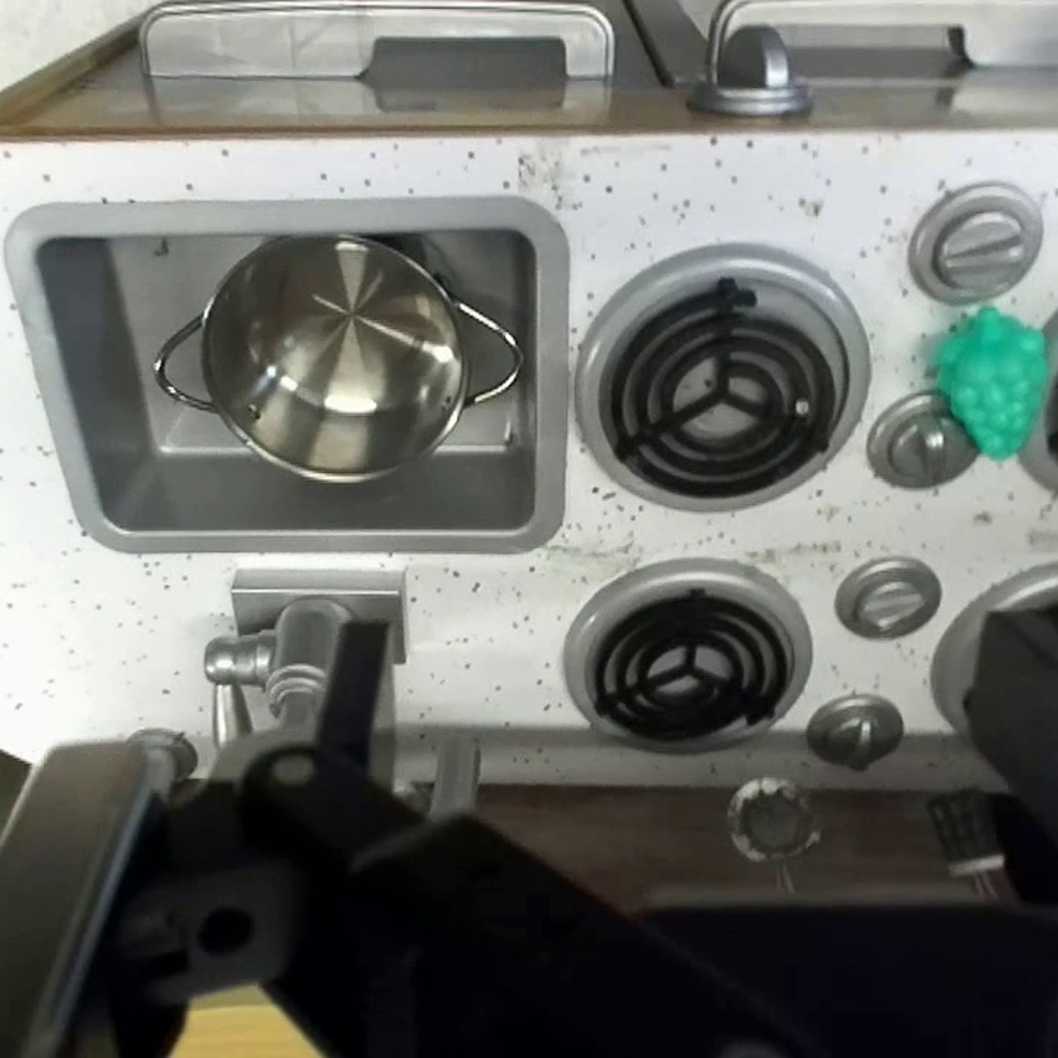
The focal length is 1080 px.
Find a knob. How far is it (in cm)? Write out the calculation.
Location: (914, 443)
Edge pixels: (890, 408), (940, 483)
Span in the image = √((940 - 890)² + (483 - 408)²) = 90 px
Actual span ≈ 4.4 cm
Depth = focal length · actual span / span in the image = 1080 · 4.4 / 90 = 52.8 cm
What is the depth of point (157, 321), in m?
0.564
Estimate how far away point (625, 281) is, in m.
0.480
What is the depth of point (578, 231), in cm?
46.7
